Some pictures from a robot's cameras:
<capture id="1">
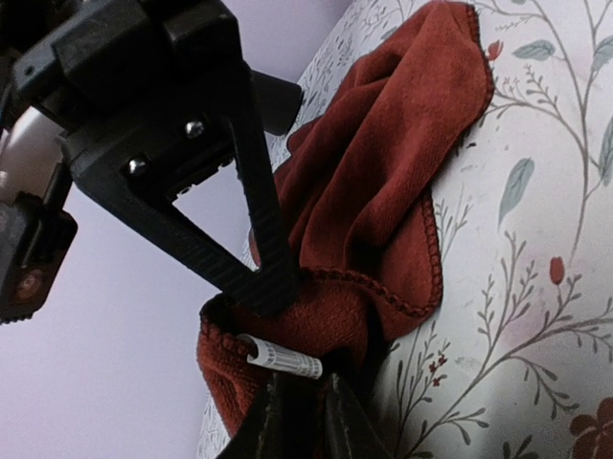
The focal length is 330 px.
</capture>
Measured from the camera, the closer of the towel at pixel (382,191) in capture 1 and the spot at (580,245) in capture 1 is the spot at (580,245) in capture 1.
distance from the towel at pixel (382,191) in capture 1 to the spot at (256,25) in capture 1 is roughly 0.57 meters
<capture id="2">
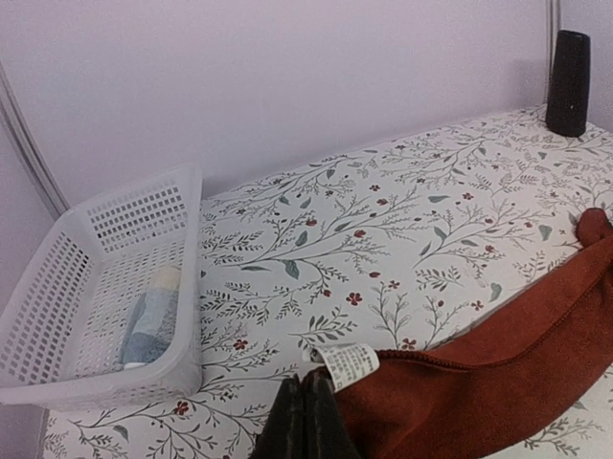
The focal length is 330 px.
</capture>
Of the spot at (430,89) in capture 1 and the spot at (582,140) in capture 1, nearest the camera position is the spot at (582,140) in capture 1.
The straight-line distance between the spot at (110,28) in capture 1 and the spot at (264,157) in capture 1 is 0.06 meters.
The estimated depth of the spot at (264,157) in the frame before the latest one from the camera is 0.10 meters.
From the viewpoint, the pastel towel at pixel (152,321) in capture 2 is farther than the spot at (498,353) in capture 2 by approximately 0.05 meters.
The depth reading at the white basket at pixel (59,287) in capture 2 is 0.37 meters.
